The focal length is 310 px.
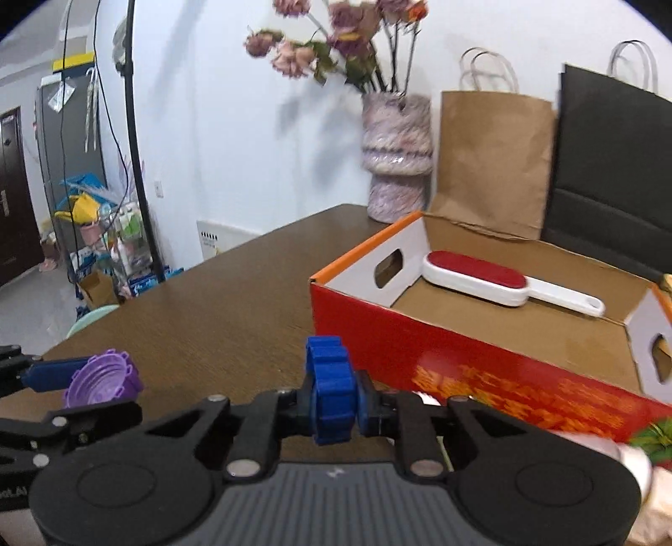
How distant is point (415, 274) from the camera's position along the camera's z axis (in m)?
0.355

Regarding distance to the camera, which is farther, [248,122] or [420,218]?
[248,122]

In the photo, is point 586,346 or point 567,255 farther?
point 567,255

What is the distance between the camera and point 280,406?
92mm

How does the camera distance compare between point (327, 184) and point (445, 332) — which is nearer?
point (445, 332)

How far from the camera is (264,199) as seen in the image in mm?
883

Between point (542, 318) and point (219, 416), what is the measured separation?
13.06 inches

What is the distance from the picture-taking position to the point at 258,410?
0.082m

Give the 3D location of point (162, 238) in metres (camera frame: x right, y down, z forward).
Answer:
(-0.962, -0.356, 1.505)

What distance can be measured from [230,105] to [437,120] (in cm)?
65.0

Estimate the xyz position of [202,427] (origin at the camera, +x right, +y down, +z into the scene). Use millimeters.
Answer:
(-34, 31, 69)

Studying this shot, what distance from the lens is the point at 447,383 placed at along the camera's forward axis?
19.0 centimetres

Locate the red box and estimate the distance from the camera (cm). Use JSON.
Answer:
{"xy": [462, 370], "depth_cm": 17.7}

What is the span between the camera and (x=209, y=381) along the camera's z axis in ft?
0.771

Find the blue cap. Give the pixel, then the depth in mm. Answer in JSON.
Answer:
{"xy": [329, 397], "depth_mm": 108}

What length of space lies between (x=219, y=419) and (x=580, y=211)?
0.485 m

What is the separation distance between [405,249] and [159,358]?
277 millimetres

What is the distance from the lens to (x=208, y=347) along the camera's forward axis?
271mm

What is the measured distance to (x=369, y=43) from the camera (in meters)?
0.345
